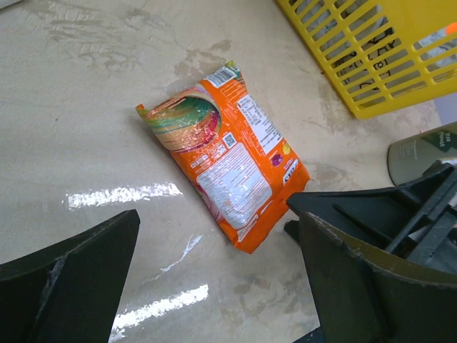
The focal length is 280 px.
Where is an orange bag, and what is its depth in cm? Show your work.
Pixel: (243, 168)
Endpoints: (187, 90), (279, 217)
Apparent size = sqrt((279 - 187)^2 + (217 - 90)^2) = 157 px
Actual size ≈ 14.9 cm
Distance from the camera = focal length * actual size / apparent size = 280 * 14.9 / 157 = 26.6 cm
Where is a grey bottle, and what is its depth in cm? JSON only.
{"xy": [411, 155], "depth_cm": 41.0}
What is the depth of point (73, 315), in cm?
8.8
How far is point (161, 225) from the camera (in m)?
0.235
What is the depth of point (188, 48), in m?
0.294
